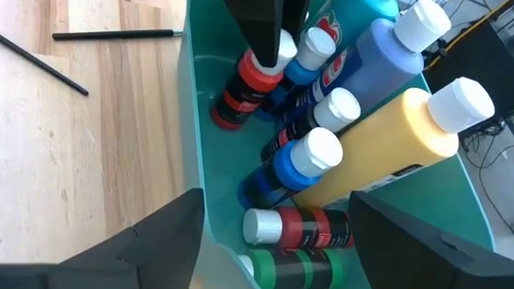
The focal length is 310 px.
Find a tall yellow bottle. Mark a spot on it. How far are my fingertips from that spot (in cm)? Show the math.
Where the fingertips would meet: at (282, 209), depth ≈ 10.9 cm
Tall yellow bottle: at (404, 139), depth ≈ 18.6 cm
Ahead = object depth - fingertip depth = 18.6 - 10.9 = 7.7 cm
Right of the fingertips ≈ 8.2 cm
Down from the fingertips ≈ -2.9 cm
Distance = sqrt(ahead^2 + right^2 + down^2) = sqrt(7.7^2 + 8.2^2 + (-2.9)^2) = 11.6 cm
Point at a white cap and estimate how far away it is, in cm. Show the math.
Location: (459, 106)
Opposite edges: (450, 85), (470, 125)
Apparent size = sqrt((470 - 450)^2 + (125 - 85)^2) = 45 px
Real size ≈ 2.6 cm
Depth = focal length * real size / apparent size = 310 * 2.6 / 45 = 17.9 cm
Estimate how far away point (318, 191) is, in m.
0.258
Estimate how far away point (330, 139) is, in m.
0.194
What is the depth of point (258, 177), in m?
0.229
